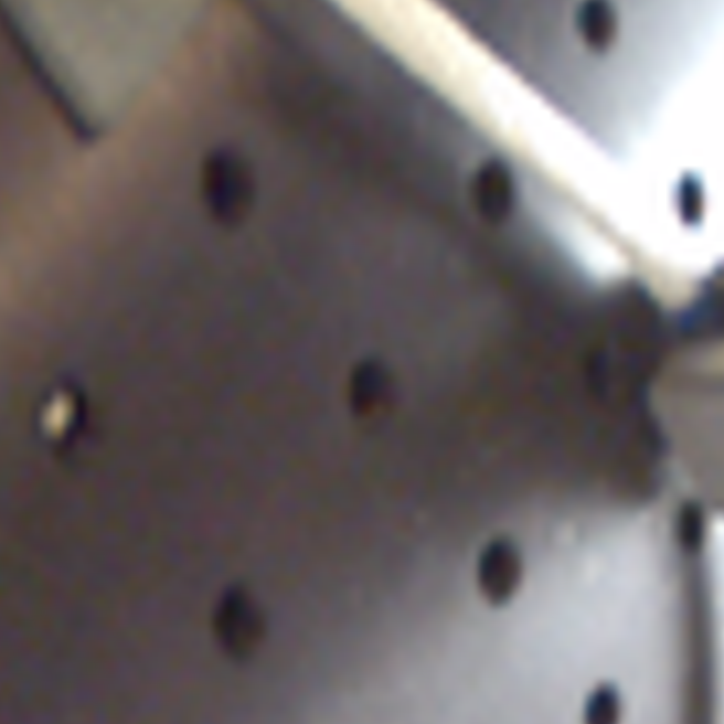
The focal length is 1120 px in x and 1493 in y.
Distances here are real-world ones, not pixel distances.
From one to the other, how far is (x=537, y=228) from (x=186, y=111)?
46 millimetres

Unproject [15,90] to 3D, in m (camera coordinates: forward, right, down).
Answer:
(0.103, -0.033, -0.020)

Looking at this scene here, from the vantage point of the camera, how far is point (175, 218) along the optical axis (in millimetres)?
112

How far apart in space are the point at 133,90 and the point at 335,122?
0.025 metres

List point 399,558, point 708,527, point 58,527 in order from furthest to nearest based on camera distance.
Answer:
point 708,527 → point 399,558 → point 58,527

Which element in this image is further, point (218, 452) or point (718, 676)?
point (718, 676)

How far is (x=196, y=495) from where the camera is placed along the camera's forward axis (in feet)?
0.375

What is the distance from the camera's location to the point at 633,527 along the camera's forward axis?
0.146m

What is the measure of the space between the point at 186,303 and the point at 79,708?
0.107ft

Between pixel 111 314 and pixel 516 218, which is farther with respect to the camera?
pixel 516 218

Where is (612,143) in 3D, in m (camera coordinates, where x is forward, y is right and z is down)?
(0.142, 0.032, -0.021)

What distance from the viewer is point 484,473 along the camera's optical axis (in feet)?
0.436

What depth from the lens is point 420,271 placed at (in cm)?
12.8

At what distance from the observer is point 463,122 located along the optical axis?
13.0 centimetres

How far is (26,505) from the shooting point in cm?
10.5

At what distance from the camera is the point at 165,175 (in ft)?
0.366

